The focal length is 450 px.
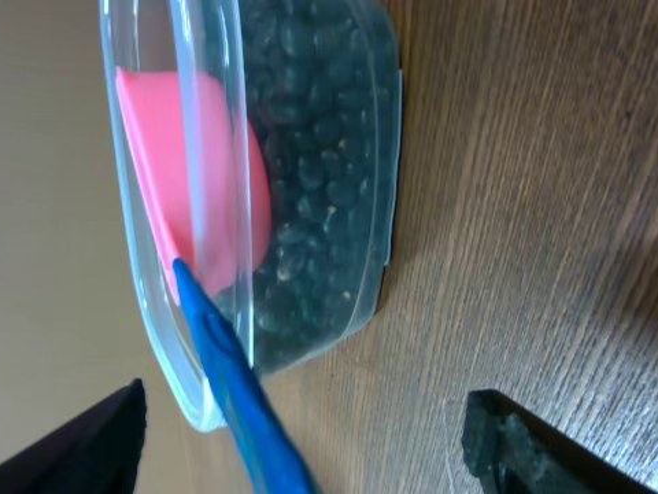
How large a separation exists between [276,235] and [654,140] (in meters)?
0.091

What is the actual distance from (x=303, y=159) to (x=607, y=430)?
10.3 centimetres

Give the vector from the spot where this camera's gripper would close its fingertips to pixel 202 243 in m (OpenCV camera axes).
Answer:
(-0.026, -0.036, 0.010)

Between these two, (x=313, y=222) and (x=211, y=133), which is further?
(x=313, y=222)

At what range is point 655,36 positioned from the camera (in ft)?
0.288

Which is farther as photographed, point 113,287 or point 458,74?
point 113,287

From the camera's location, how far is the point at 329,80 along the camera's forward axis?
0.413ft

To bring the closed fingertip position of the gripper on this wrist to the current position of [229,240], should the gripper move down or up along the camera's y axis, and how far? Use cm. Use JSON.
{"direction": "up", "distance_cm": 3.6}

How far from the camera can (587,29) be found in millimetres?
98

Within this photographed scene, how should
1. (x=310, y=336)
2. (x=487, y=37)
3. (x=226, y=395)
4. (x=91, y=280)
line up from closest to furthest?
1. (x=226, y=395)
2. (x=487, y=37)
3. (x=310, y=336)
4. (x=91, y=280)

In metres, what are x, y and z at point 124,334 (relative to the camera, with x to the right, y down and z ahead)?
(-0.244, 0.104, 0.518)

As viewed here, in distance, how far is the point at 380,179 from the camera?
14.5 cm

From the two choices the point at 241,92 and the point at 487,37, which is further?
the point at 487,37

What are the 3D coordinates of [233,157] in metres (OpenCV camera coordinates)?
(-0.021, -0.020, 0.099)

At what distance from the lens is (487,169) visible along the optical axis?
0.410 ft

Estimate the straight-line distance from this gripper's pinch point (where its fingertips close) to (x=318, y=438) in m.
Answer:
0.164

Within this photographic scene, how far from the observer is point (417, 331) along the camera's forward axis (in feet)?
0.526

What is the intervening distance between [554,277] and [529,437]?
5.2 cm

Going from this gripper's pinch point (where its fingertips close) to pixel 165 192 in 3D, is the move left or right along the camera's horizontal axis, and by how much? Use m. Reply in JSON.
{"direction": "left", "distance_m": 0.037}

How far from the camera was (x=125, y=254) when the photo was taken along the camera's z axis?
1.603 feet

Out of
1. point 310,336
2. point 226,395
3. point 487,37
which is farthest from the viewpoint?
point 310,336

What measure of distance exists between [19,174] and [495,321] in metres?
0.450

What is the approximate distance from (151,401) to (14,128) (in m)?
0.360

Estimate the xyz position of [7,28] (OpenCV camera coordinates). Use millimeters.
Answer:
(-277, -189, 368)

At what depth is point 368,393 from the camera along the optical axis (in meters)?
0.194

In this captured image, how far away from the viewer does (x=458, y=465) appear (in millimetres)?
154

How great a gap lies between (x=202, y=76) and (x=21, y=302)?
468mm
